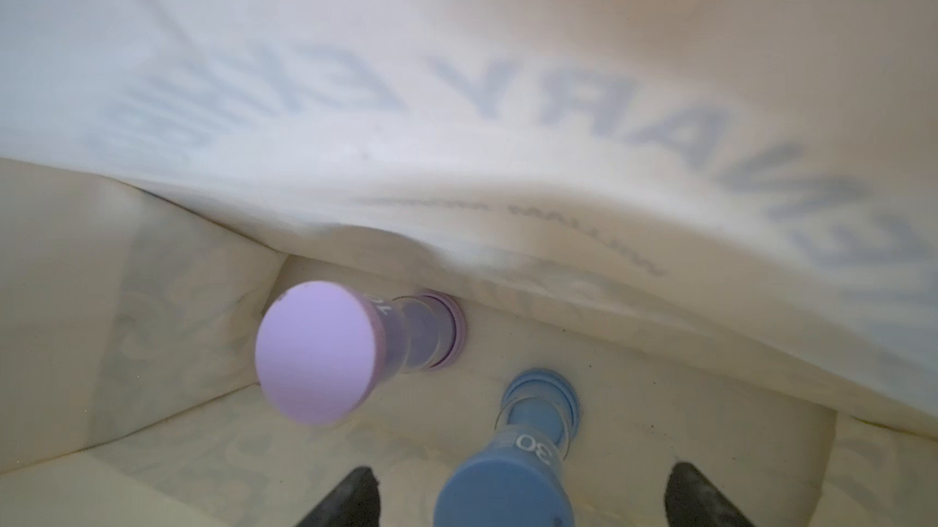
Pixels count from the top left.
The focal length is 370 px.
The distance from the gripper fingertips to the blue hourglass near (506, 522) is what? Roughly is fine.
Distance is 2 centimeters.

